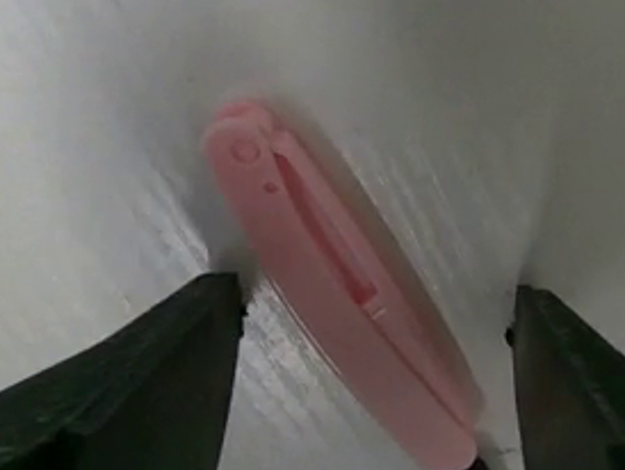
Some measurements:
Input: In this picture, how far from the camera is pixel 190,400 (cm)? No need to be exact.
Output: It's 12 cm away.
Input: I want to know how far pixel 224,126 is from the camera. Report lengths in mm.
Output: 132 mm.
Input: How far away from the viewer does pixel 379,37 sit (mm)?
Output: It's 124 mm away.
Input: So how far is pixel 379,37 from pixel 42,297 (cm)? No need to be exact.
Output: That's roughly 7 cm.
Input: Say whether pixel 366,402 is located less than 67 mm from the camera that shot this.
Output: no
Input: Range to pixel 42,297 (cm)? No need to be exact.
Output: Around 16 cm.
